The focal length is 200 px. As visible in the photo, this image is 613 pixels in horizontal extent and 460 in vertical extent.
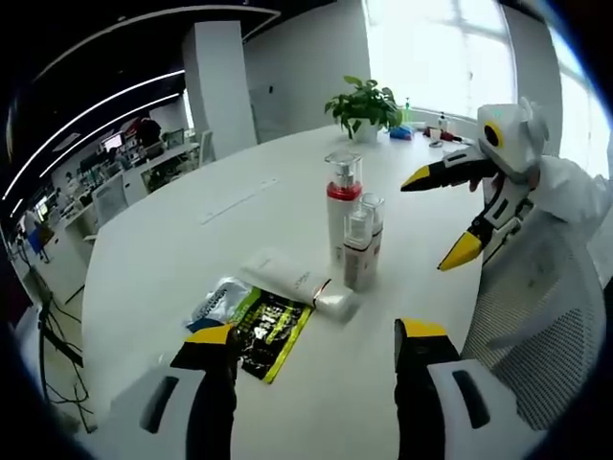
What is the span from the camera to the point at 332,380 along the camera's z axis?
179 millimetres

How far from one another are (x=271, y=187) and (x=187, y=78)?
3.171 meters

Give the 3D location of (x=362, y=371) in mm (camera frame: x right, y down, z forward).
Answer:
(58, 157, 183)

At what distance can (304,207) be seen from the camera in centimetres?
47.0

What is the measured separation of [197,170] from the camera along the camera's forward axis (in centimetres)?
89.6

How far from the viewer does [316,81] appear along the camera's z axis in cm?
232.6

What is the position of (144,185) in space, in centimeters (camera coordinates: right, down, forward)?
(-180.6, -49.4, 161.5)

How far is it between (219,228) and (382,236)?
0.351 metres

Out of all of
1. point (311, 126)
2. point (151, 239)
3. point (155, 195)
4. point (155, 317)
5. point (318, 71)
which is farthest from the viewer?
point (311, 126)

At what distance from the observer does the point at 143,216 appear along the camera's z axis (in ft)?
1.867

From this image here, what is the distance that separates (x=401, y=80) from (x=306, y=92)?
4.661 feet

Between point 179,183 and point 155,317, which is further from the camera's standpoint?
point 179,183

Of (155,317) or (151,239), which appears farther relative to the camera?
(151,239)

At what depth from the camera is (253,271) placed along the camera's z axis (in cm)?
32.0

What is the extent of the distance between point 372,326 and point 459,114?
8.029 feet

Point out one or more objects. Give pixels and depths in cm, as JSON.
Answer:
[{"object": "white tube", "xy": [291, 281], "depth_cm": 27.0}, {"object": "sachets", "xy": [251, 322], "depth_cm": 24.3}]

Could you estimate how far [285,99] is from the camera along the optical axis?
109.49 inches

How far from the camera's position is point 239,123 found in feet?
8.409
